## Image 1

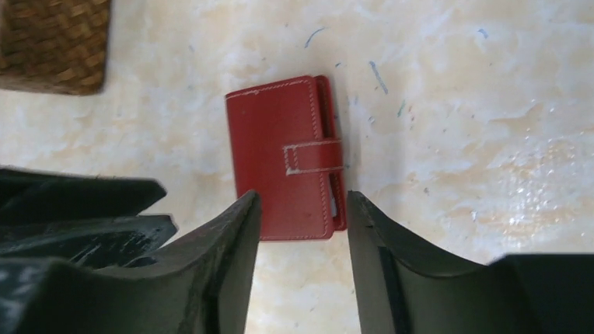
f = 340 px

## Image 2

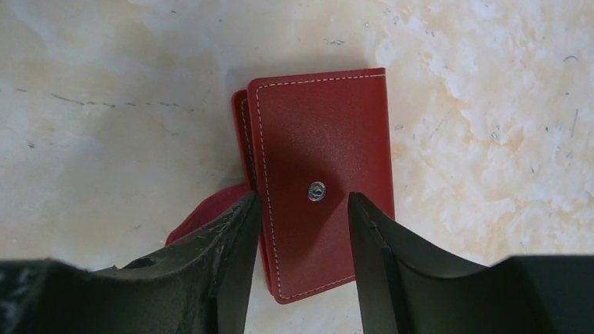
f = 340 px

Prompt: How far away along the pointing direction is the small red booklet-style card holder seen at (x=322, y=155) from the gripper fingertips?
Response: Roughly 0.015 meters.

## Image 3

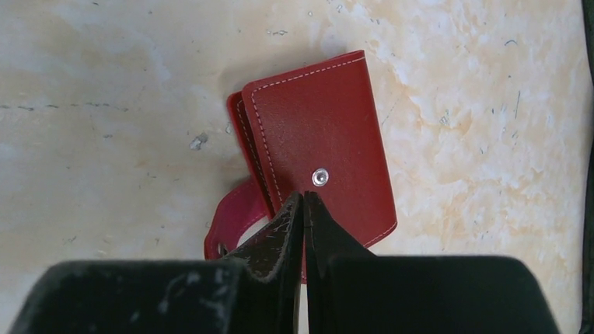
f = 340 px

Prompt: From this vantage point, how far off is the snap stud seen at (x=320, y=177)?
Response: Roughly 0.160 meters.

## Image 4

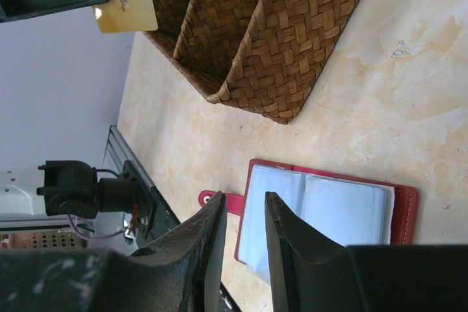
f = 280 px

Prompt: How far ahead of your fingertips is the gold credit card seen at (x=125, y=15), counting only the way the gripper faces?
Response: Roughly 0.182 meters.

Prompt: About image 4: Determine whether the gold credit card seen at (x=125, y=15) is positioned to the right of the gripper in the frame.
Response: No.

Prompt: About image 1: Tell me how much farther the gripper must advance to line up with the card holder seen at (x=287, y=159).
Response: Roughly 0.054 meters.

